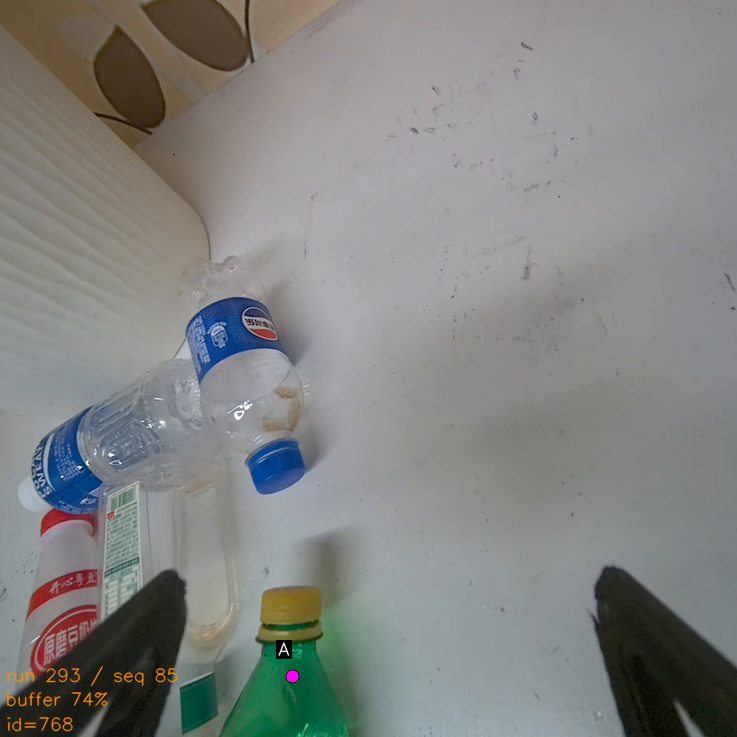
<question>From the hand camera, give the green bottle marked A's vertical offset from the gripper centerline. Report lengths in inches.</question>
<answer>Moving 4.6 in down aligns it.</answer>
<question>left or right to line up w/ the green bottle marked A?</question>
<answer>From what I can see, left.</answer>
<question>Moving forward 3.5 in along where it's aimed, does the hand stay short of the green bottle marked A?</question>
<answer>nope</answer>
